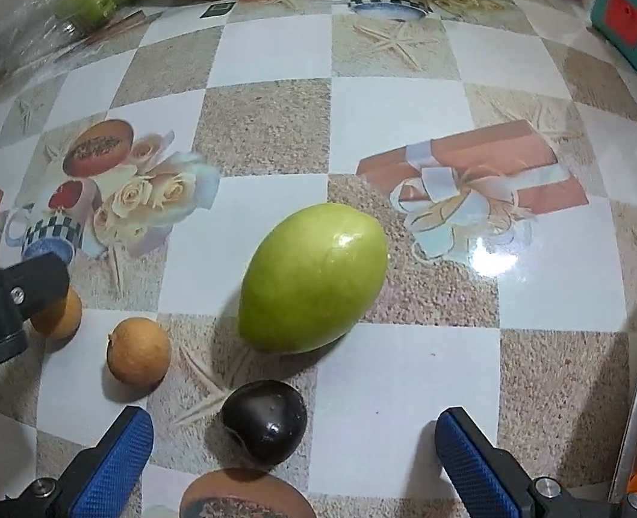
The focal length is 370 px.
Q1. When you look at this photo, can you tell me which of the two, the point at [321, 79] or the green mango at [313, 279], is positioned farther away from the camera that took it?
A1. the point at [321, 79]

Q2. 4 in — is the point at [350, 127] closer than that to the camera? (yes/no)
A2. no

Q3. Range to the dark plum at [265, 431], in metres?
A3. 0.100 m

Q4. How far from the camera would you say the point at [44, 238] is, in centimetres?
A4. 16.3 cm

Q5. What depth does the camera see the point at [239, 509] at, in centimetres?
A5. 10.9 cm

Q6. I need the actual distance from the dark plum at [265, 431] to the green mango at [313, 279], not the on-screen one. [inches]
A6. 1.9 in

